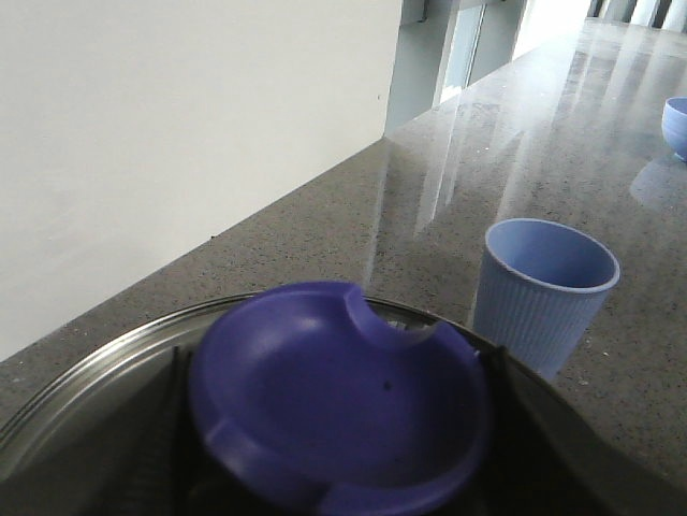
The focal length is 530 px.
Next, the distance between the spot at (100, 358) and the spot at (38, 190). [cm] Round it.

approx. 20 cm

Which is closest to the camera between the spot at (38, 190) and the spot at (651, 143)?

the spot at (38, 190)

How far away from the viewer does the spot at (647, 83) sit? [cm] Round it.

approx. 122 cm

